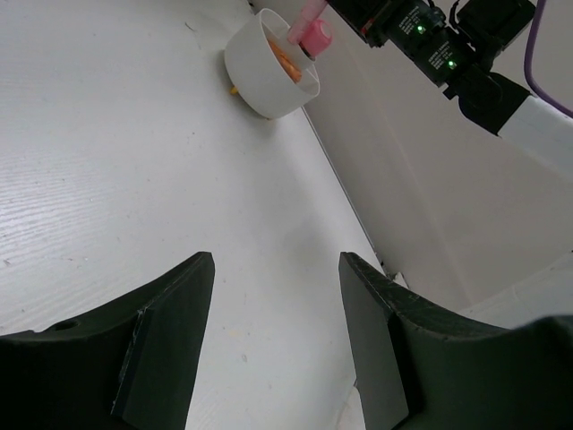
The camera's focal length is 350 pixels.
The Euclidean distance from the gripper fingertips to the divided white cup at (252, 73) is 42.3 cm.
